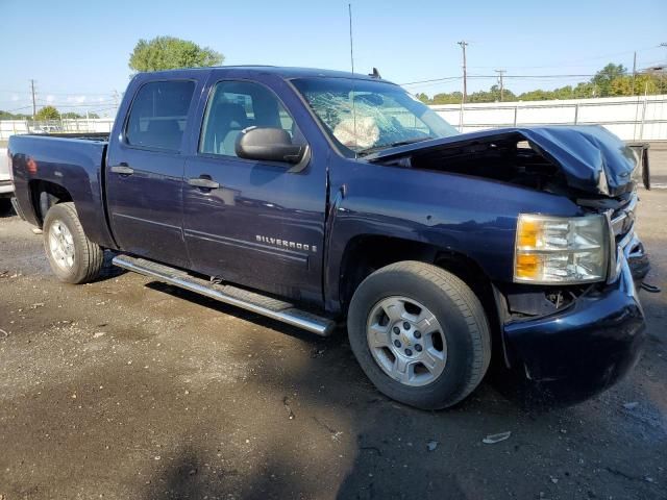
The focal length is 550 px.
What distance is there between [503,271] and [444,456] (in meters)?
0.95

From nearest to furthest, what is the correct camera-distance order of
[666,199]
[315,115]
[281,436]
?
1. [281,436]
2. [315,115]
3. [666,199]

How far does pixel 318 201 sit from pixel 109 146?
2.29 meters

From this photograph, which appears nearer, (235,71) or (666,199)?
(235,71)

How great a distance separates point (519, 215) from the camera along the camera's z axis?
2564 mm

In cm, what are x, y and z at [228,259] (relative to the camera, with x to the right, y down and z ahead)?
(-73, 7, 383)

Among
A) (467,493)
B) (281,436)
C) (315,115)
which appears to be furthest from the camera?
(315,115)

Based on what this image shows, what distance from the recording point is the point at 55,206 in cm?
533

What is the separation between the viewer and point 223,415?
3096 millimetres

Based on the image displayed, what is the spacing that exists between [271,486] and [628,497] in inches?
61.9

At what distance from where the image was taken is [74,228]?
515 cm

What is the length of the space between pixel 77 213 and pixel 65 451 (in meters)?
2.78

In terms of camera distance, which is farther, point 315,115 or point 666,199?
point 666,199

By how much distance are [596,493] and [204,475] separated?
177cm

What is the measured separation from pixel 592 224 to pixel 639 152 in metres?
1.31

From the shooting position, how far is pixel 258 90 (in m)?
3.73

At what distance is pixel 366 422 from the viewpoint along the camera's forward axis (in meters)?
3.00

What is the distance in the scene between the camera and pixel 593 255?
257cm

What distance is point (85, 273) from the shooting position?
532 centimetres

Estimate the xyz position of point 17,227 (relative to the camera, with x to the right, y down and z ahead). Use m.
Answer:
(-5.02, -0.36, 8.72)

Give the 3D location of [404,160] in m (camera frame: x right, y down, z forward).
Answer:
(0.39, -0.48, 2.97)

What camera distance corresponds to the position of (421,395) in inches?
119

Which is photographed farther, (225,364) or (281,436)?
(225,364)
